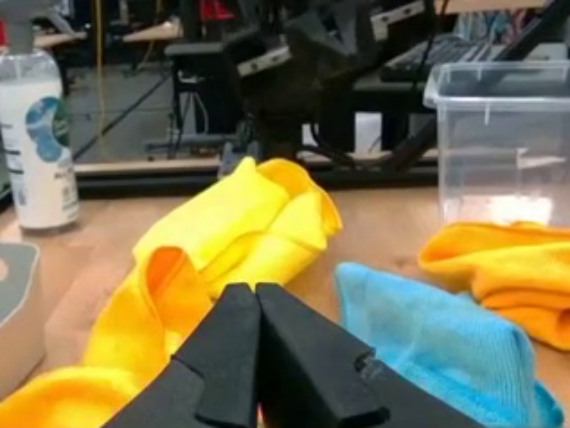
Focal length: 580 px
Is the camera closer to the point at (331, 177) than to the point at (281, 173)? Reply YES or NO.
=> NO
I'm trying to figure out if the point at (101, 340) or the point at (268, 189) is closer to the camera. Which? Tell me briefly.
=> Should be the point at (101, 340).
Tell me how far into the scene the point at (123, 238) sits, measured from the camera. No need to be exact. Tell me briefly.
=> 64 centimeters, roughly.
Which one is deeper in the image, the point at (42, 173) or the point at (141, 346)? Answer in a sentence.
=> That's the point at (42, 173).
